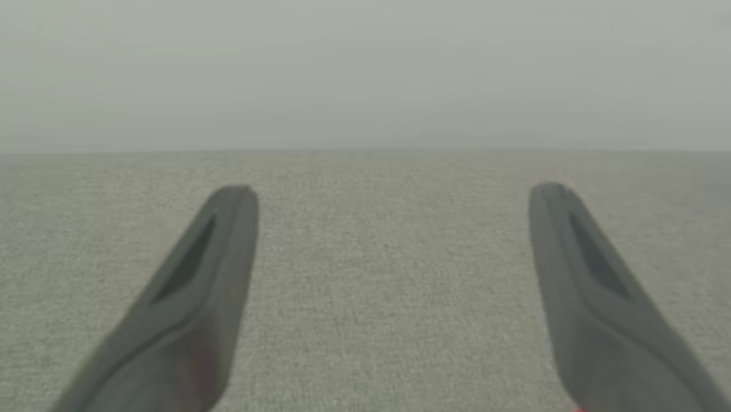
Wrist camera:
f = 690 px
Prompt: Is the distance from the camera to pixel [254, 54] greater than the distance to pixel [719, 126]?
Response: no

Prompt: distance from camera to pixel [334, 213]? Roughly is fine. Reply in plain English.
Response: Along the camera's viewing axis, pixel [334, 213] is 40cm out.

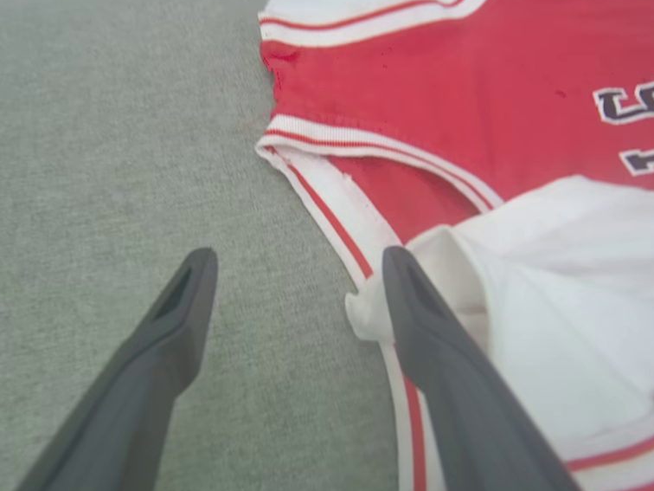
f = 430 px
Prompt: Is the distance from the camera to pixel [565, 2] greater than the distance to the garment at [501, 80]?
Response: yes

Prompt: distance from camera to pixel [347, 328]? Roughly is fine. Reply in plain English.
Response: Along the camera's viewing axis, pixel [347, 328] is 15cm out.

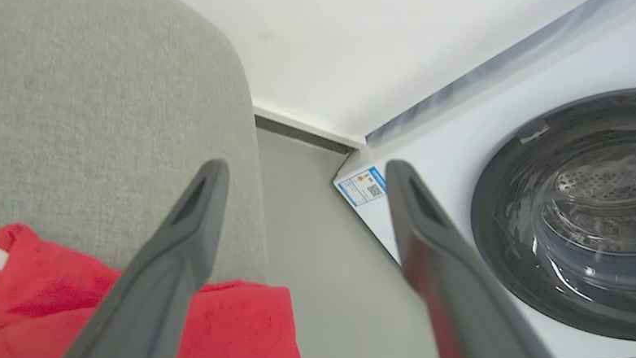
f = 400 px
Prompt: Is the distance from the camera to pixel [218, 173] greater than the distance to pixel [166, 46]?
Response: no

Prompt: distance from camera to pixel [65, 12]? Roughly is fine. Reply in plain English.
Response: Along the camera's viewing axis, pixel [65, 12] is 26cm out.

